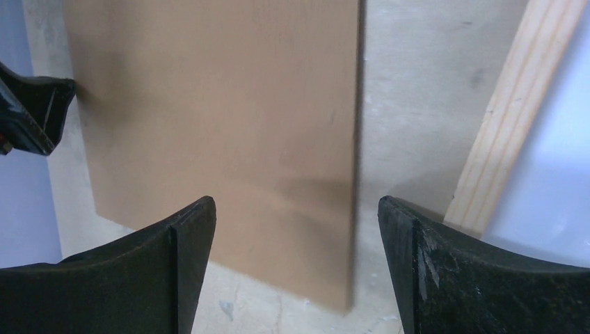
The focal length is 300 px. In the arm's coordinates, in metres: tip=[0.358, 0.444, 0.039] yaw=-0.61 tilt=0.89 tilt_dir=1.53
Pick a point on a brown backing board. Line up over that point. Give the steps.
Brown backing board: at (216, 79)
Going straight down, the gripper lands at: (320, 193)
Offset right in the picture ≈ -0.073 m
Offset up in the picture ≈ 0.065 m
Picture right, in the arm's axes = (cos(yaw), sin(yaw)) = (cos(-0.61), sin(-0.61)) = (0.820, -0.573)
Picture up, in the arm's axes = (-sin(yaw), cos(yaw)) = (0.573, 0.820)
Move = offset right × picture right + offset up × picture up = -0.073 × (0.820, -0.573) + 0.065 × (0.573, 0.820) = (-0.023, 0.095) m
Goal = tip + move = (0.358, 0.444) + (-0.023, 0.095) = (0.335, 0.539) m
Length of the move = √((-0.023)² + 0.095²) = 0.098 m
Lined up before the move (within 0.02 m)? 0.098 ≥ 0.02, so no
